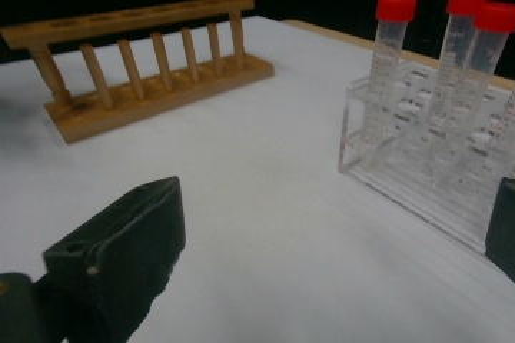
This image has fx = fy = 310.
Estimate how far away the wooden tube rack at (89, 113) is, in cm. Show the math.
True span ≈ 19.9 cm
Edge pixels: (46, 82), (241, 25)
Span in pixels = √((241 − 46)² + (82 − 25)²) = 203 px
Distance = focal length × true span ÷ span in pixels = 310 × 19.9 ÷ 203 = 30.4 cm
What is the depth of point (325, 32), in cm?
64.3
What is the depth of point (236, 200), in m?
0.225
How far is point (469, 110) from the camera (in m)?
0.188
